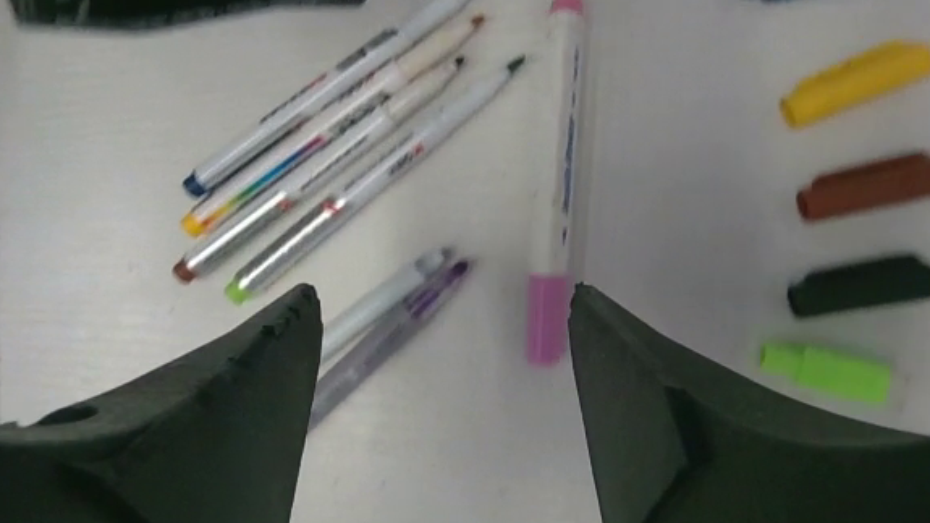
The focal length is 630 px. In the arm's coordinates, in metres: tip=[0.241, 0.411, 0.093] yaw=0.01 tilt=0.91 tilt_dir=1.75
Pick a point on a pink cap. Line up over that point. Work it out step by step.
Pink cap: pixel (549, 292)
Going straight down, the gripper lands at: (490, 278)
Gap right in the picture ~ 0.021 m
Gap up in the picture ~ -0.004 m
Picture right, in the arm's axes = (cos(yaw), sin(yaw)) = (cos(0.01), sin(0.01)) = (1.000, 0.010)
Picture up, in the arm's axes = (-sin(yaw), cos(yaw)) = (-0.010, 1.000)
Move = gap right * picture right + gap up * picture up = 0.021 * (1.000, 0.010) + (-0.004) * (-0.010, 1.000) = (0.021, -0.004) m
New position = tip + move = (0.241, 0.411) + (0.021, -0.004) = (0.262, 0.407) m
Distance to move = sqrt(0.021**2 + (-0.004)**2) = 0.021 m
Lined up already (within 0.02 m)? 0.021 >= 0.02, so no
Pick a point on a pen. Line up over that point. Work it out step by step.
Pen: pixel (390, 42)
Going straight down, the gripper lands at: (490, 278)
Gap right in the picture ~ -0.035 m
Gap up in the picture ~ 0.082 m
Picture right, in the arm's axes = (cos(yaw), sin(yaw)) = (cos(0.01), sin(0.01)) = (1.000, 0.010)
Picture up, in the arm's axes = (-sin(yaw), cos(yaw)) = (-0.010, 1.000)
Move = gap right * picture right + gap up * picture up = -0.035 * (1.000, 0.010) + 0.082 * (-0.010, 1.000) = (-0.036, 0.082) m
New position = tip + move = (0.241, 0.411) + (-0.036, 0.082) = (0.205, 0.493) m
Distance to move = sqrt((-0.036)**2 + 0.082**2) = 0.090 m
Lined up already (within 0.02 m)? 0.090 >= 0.02, so no
